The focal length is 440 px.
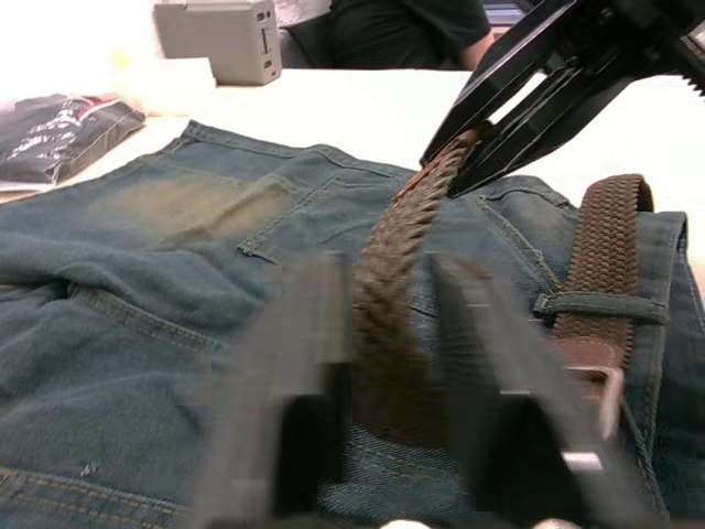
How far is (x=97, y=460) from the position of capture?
189 mm

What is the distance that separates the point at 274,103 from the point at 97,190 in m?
0.298

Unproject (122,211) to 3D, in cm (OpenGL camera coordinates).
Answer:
(-19.8, 4.6, -37.7)

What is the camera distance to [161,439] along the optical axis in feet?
0.639

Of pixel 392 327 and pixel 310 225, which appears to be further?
pixel 310 225

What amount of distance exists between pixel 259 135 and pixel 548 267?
385mm

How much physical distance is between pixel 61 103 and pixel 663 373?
2.038ft

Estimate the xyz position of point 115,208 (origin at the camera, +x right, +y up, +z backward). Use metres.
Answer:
(-0.207, 0.048, -0.380)

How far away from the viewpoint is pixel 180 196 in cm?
39.1

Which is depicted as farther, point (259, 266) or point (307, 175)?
point (307, 175)

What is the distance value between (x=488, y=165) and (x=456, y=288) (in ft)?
0.288

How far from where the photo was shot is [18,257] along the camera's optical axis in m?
0.299

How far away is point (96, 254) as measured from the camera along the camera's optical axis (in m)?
0.281

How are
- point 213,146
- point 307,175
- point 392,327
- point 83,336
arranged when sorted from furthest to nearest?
1. point 213,146
2. point 307,175
3. point 83,336
4. point 392,327

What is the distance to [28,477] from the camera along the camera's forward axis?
0.605 ft

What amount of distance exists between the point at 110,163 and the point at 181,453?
15.83 inches

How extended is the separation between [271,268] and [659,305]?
0.219 meters

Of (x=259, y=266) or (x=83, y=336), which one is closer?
(x=83, y=336)

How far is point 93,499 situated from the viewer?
17.6cm

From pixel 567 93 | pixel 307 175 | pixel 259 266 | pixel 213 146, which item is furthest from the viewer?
pixel 213 146

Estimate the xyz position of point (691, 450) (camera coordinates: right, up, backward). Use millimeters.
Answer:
(134, -73, -167)

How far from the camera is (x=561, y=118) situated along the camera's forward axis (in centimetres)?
14.8

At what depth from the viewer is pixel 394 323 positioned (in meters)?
0.089
